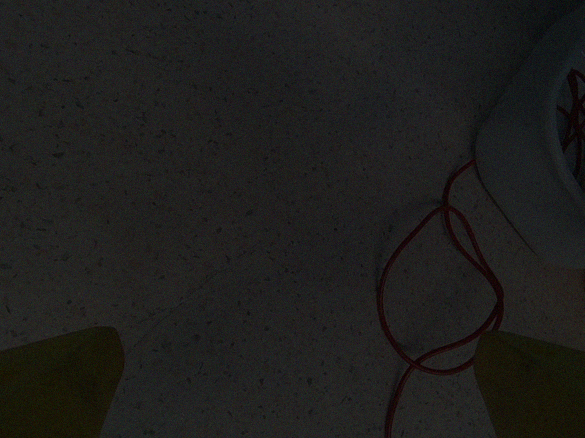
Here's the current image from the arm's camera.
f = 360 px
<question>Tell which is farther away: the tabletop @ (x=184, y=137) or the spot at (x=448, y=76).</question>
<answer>The spot at (x=448, y=76)</answer>
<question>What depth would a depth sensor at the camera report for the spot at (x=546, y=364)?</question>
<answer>70 mm</answer>
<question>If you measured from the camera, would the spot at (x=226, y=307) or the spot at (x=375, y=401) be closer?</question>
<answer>The spot at (x=226, y=307)</answer>
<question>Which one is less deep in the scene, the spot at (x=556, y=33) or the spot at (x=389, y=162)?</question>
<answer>The spot at (x=389, y=162)</answer>
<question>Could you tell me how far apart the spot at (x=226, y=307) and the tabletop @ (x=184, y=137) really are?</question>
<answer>89 mm</answer>
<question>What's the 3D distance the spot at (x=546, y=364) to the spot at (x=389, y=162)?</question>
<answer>180 mm</answer>
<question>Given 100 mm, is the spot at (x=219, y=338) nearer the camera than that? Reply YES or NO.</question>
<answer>NO</answer>
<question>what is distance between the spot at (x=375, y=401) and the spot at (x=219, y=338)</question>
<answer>102 mm</answer>
